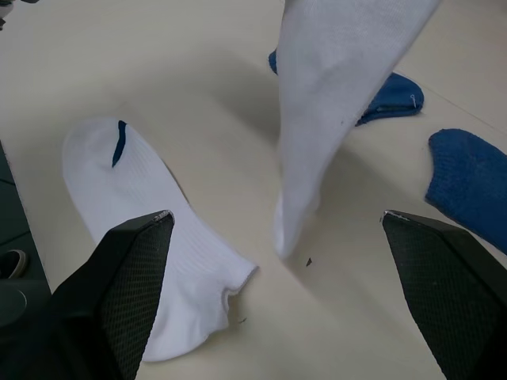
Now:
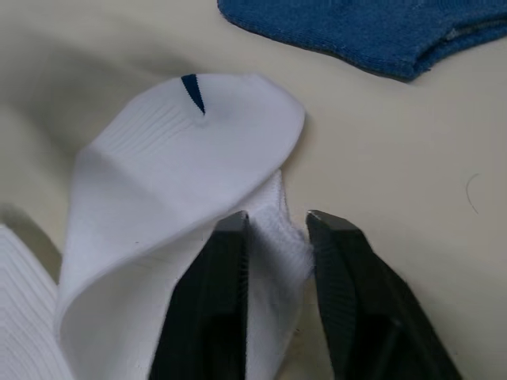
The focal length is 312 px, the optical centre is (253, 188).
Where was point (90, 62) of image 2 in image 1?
[188, 74]
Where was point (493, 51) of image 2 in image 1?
[399, 121]
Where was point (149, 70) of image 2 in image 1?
[222, 88]
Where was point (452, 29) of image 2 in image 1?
[380, 106]
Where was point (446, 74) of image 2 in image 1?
[373, 127]
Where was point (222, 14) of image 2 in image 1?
[269, 65]
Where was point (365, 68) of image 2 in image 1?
hidden
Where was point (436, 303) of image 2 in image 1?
[331, 215]
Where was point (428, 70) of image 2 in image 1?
[365, 123]
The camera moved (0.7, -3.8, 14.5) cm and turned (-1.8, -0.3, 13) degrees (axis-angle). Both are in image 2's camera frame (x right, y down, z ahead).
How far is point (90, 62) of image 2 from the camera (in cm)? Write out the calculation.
In image 1: (188, 74)
Lens distortion: small
Corrected for the turn = (188, 74) rotated by (1.8, 0.3, -13) degrees = (164, 81)
Shift in x = 164 - 90 = 74 px
Pixels from centre = 164 - 253 = -89 px
Depth = (focal length * move right - pixels from centre * move ahead) / shift = (312 * 0.7 - (-89) * 14.5) / 74 = (218.4 - (-1290.5)) / 74 = 1508.9 / 74 = 20.4 cm
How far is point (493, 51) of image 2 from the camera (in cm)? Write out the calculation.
In image 1: (399, 121)
Lens distortion: too large to triangulate
Estimated depth ~ 14.6 cm
